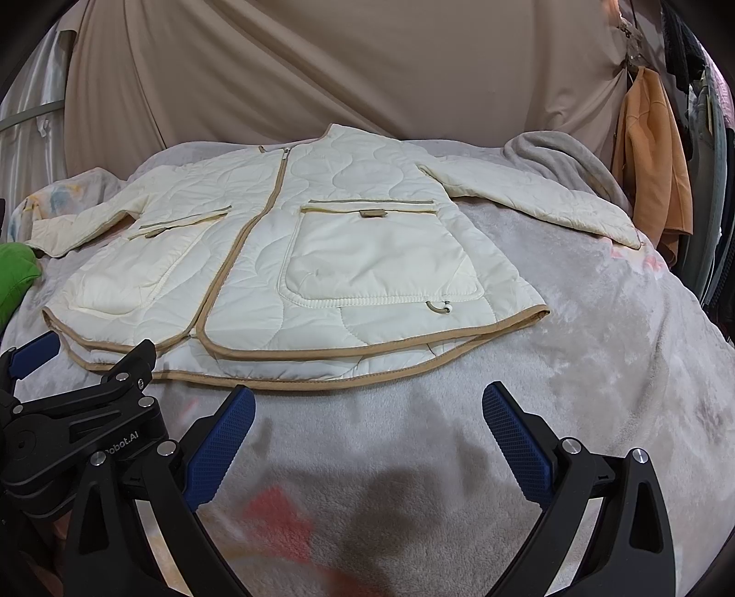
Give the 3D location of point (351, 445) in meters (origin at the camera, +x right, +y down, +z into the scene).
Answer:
(-0.010, 0.070, 0.133)

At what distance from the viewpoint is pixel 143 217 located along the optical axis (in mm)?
328

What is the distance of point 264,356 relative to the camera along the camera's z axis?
0.443ft

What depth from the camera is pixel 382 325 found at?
0.522 ft

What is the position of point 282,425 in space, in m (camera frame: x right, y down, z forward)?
(-0.048, 0.063, 0.140)

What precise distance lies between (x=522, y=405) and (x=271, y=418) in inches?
5.87

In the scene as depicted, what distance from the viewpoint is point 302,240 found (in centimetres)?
22.2

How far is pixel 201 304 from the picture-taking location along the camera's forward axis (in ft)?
0.540

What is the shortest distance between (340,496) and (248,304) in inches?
4.75

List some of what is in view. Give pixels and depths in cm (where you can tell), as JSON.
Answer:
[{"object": "bunched grey throw", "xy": [565, 161], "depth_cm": 46.6}, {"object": "orange garment", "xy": [653, 152]}, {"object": "beige curtain", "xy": [322, 64]}]

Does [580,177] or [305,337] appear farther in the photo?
[580,177]

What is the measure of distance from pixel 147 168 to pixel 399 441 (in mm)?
798

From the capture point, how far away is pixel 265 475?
116mm

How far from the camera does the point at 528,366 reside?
17.3cm

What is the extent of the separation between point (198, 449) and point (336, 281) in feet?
0.435

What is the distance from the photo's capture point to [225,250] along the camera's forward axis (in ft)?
0.712

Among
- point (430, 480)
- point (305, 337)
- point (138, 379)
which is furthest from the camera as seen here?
point (305, 337)

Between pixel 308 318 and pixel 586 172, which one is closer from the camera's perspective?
pixel 308 318
